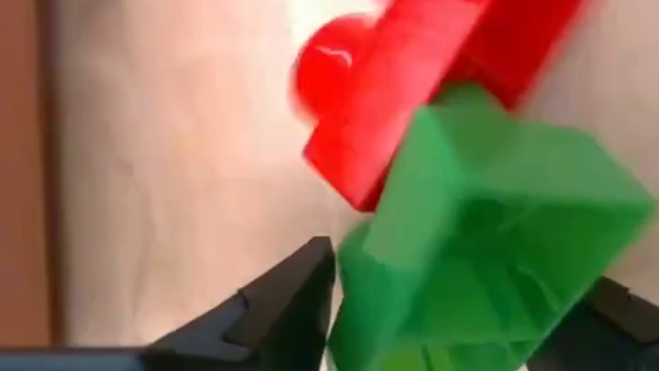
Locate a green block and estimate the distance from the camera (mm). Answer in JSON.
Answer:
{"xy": [484, 265], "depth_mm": 66}

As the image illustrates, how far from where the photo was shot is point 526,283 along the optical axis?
2.66 inches

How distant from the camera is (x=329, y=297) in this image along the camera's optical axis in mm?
96

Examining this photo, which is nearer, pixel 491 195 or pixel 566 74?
pixel 491 195

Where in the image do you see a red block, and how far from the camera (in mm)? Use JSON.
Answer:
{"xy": [443, 46], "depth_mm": 74}

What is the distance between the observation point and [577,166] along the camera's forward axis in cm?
6.3

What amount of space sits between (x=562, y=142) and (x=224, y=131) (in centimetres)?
8.4

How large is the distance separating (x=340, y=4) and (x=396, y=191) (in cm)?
5.8

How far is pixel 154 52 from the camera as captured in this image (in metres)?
0.12

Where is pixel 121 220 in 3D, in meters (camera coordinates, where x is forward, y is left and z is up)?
(0.132, 0.058, -0.010)

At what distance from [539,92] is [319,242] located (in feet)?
0.20

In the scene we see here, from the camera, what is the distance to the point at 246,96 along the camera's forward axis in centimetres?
11.9

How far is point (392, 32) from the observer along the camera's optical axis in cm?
7.8

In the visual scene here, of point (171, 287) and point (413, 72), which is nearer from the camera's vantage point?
point (413, 72)

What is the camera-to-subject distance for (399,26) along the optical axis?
0.08 meters

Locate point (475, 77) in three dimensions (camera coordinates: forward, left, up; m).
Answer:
(0.080, -0.027, 0.020)

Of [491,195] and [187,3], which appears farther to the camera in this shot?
[187,3]

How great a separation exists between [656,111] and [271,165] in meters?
0.09

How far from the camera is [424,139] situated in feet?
0.23
